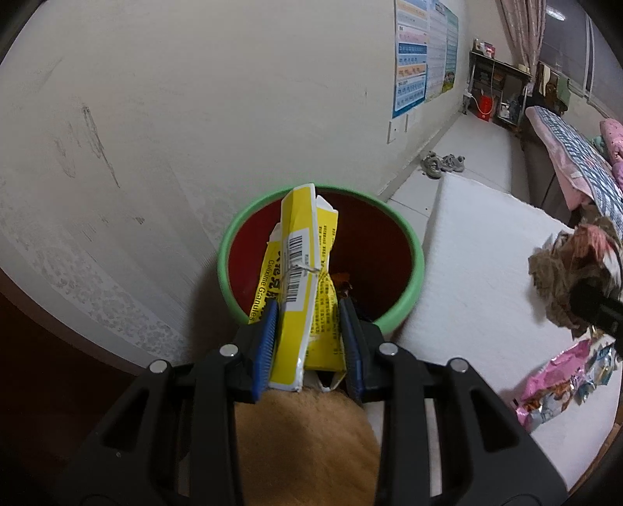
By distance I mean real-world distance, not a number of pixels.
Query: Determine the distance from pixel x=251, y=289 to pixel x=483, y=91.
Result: Approximately 112.2 in
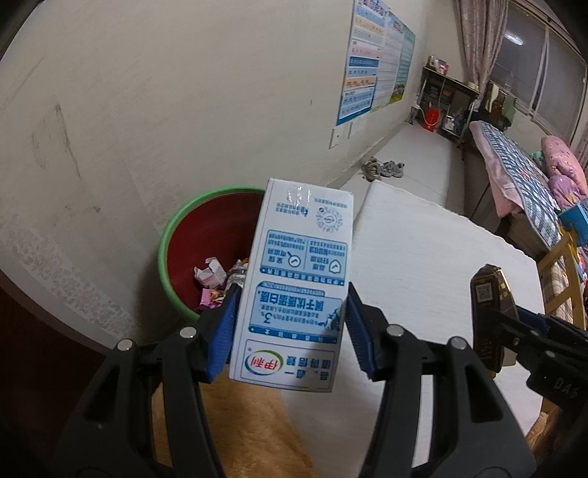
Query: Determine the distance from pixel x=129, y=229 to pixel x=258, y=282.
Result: Approximately 14.4 in
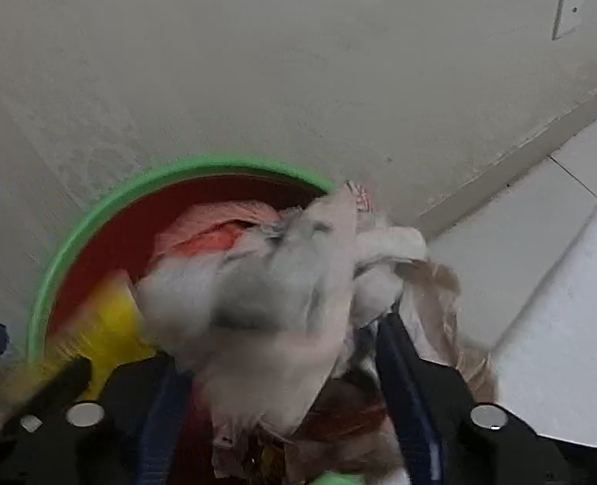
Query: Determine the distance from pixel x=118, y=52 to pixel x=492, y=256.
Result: Approximately 26.5 in
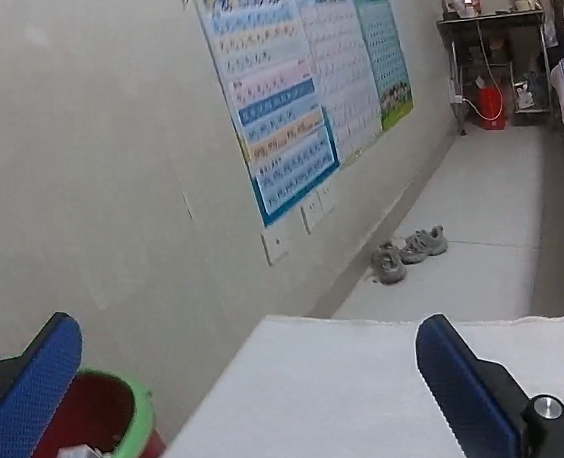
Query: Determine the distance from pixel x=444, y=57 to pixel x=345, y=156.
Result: Approximately 60.3 in
